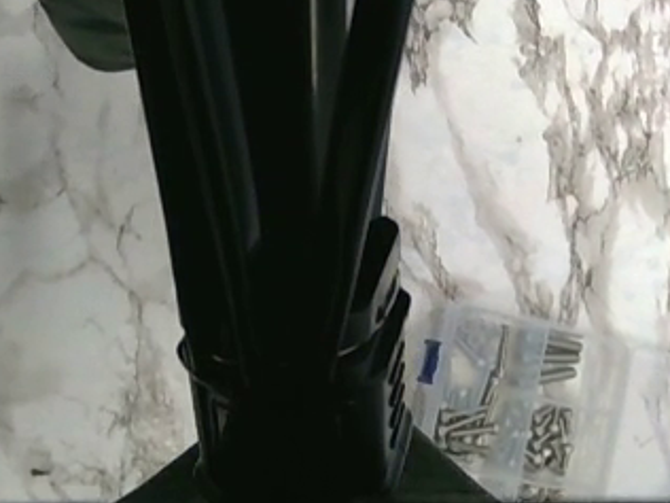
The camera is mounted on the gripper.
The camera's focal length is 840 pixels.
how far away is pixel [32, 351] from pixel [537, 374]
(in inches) Best guess: 12.5 inches.
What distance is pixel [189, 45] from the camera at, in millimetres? It's roughly 80 millimetres from the lens.
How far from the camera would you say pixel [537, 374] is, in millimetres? Maybe 555 millimetres.
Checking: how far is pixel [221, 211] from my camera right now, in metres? The depth is 0.084 metres.
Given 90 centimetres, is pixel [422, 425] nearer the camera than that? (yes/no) Yes.
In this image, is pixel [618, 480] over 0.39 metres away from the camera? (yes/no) Yes.
